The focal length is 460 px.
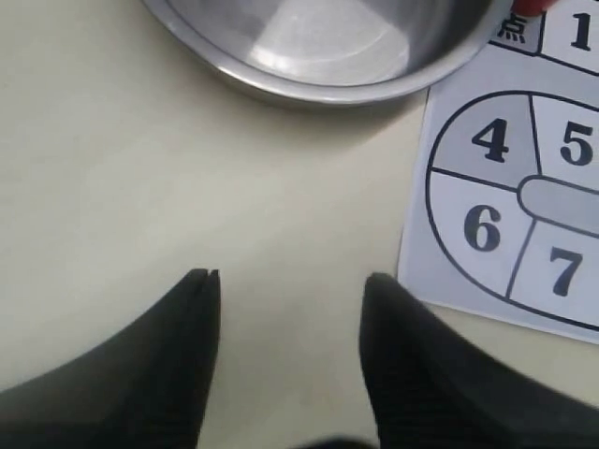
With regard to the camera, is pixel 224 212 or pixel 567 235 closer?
pixel 224 212

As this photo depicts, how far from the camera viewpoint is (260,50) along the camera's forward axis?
0.227 metres

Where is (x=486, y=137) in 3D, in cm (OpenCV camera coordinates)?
(9.7, -3.4, 23.9)

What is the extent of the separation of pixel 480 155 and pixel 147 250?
169mm

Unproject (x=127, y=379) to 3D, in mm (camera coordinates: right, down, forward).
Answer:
(-24, 25, 66)

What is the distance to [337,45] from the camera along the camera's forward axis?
0.233m

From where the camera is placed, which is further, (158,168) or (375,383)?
(158,168)

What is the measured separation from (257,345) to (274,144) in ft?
0.307

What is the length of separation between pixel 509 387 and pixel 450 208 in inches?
6.69

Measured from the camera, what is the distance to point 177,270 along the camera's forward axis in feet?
0.675

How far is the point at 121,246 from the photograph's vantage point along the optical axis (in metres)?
0.204

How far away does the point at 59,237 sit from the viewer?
20.1 centimetres

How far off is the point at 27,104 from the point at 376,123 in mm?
163

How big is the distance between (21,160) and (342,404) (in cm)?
17.8

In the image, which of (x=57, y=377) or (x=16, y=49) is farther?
(x=16, y=49)

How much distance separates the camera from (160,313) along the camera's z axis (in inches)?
3.53

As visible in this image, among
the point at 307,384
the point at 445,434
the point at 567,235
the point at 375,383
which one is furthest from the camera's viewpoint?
the point at 567,235

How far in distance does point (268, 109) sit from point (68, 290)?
12.0 cm

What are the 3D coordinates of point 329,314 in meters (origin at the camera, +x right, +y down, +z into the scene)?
(0.015, 0.051, 0.212)

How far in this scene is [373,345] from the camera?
0.108 metres

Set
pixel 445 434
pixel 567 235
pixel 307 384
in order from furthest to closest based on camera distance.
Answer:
pixel 567 235 > pixel 307 384 > pixel 445 434

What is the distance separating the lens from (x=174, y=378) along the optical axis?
7.9 centimetres

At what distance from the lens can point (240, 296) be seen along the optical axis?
208mm
